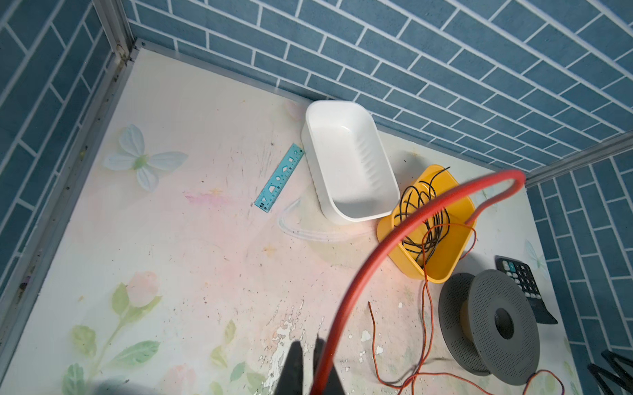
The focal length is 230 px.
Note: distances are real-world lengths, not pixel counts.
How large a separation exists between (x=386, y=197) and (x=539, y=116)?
18.22 inches

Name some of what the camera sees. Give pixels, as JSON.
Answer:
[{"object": "wire", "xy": [382, 247]}]

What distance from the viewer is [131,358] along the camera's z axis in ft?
0.94

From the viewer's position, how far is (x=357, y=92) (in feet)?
1.91

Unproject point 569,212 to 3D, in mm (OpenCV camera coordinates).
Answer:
(771, 43, 748)

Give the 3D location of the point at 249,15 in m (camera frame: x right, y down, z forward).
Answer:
(-0.125, -0.308, 0.444)

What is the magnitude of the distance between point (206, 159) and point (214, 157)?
0.01 meters

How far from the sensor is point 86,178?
0.34m

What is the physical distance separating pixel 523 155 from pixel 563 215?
0.22 m

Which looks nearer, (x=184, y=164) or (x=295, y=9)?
(x=184, y=164)

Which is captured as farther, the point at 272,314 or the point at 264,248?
the point at 264,248

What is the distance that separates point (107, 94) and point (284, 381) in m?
0.57

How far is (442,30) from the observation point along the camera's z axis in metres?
0.46

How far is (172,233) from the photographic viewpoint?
0.36 m

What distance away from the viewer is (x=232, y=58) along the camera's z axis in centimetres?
51.6

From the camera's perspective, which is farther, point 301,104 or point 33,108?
point 301,104

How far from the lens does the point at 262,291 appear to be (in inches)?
14.90

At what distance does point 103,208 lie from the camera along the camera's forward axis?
0.34m
